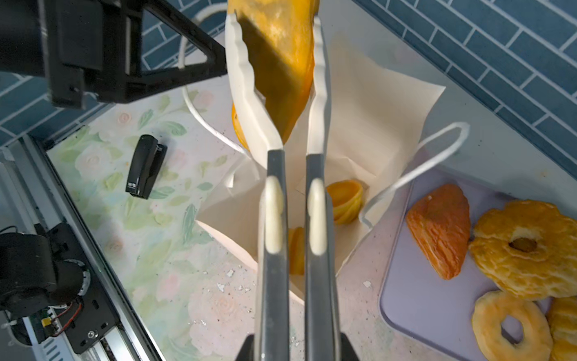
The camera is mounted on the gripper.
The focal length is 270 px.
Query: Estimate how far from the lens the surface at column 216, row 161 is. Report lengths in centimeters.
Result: 52.6
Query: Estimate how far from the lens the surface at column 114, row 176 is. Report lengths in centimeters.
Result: 52.5
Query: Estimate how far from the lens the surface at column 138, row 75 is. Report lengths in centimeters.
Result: 15.9
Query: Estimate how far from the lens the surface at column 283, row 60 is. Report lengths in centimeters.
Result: 14.6
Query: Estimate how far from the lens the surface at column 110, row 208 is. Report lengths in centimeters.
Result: 50.3
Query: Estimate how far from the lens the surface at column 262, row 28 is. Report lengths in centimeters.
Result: 14.9
